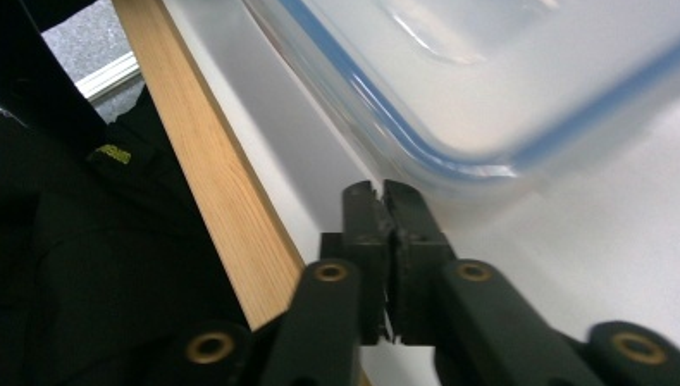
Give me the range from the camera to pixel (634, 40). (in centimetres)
15.8 cm from the camera.
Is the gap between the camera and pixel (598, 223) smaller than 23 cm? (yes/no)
yes
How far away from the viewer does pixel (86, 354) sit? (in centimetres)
14.7 cm.
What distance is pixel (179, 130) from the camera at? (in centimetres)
The depth is 20.4 cm.
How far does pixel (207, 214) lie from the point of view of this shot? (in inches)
Depth: 7.2 in.
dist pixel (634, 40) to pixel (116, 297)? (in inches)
It comes to 9.7 in.
